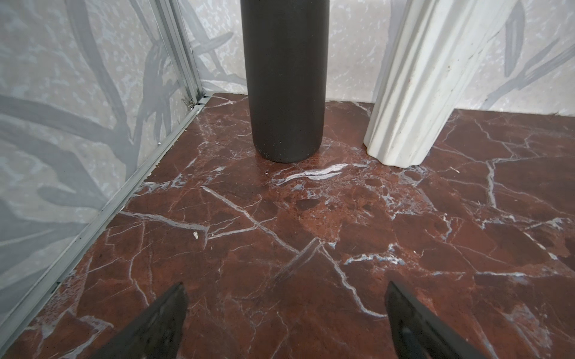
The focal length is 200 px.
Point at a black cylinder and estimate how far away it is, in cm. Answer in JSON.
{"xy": [284, 26], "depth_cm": 17.2}
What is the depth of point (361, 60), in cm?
37.6
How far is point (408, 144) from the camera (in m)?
0.243
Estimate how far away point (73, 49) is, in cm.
24.0
